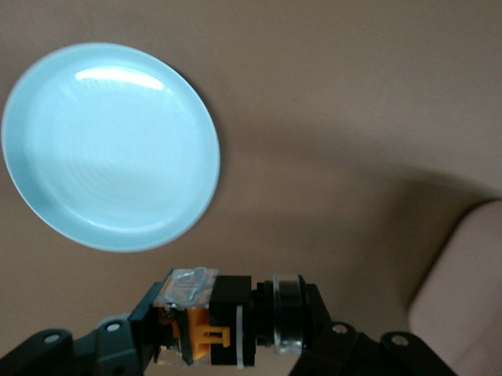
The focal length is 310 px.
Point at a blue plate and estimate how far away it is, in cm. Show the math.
Pixel: (110, 139)
Edges: (40, 217), (181, 76)
Span in pixels = √((181 - 40)² + (217 - 76)²) = 199 px
True span ≈ 18.3 cm
Depth = focal length · true span / span in pixels = 310 · 18.3 / 199 = 28.5 cm
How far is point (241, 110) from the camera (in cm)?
28.5
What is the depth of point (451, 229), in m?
0.344
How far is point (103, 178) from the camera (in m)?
0.285
